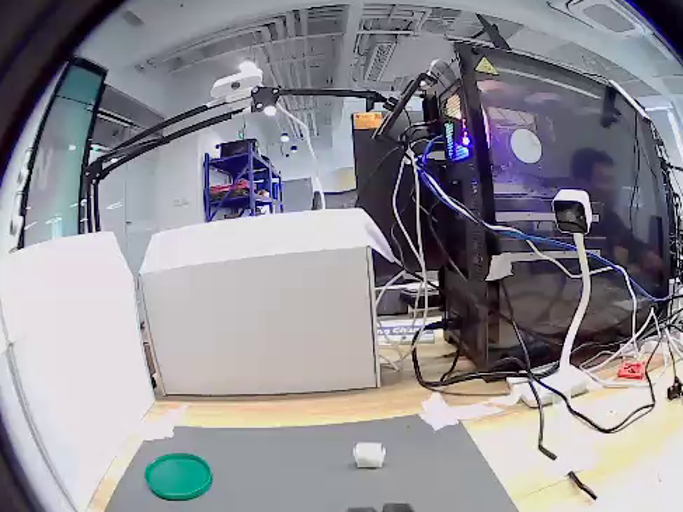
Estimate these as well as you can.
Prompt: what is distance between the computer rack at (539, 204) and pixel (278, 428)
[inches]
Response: Approximately 17.3 in.

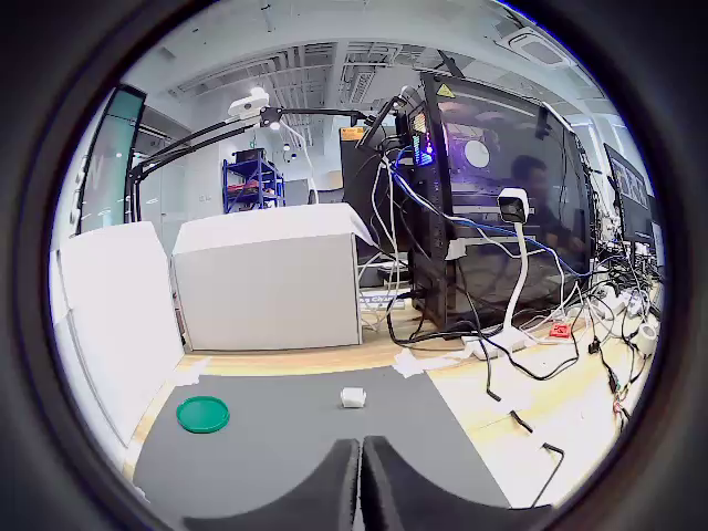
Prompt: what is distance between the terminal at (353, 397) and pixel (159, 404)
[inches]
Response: Approximately 11.7 in.

